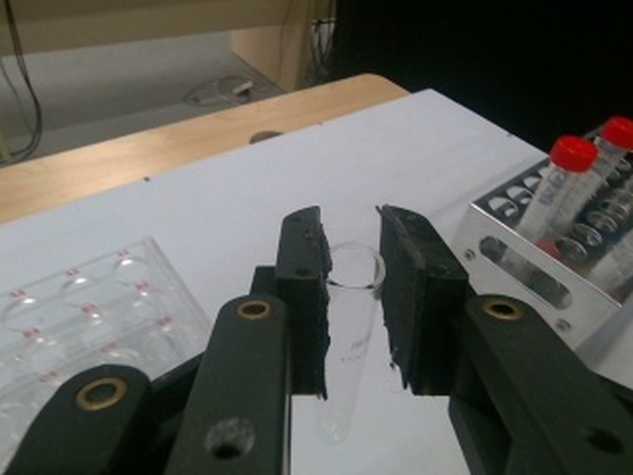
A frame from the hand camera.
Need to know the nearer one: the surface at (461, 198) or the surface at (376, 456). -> The surface at (376, 456).
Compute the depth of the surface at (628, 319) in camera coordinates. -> ~333 mm.
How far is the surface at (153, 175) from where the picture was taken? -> ~373 mm.
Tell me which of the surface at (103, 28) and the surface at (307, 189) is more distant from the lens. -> The surface at (103, 28).
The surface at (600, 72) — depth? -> ~861 mm.
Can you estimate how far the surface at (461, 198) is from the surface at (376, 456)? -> ~259 mm.
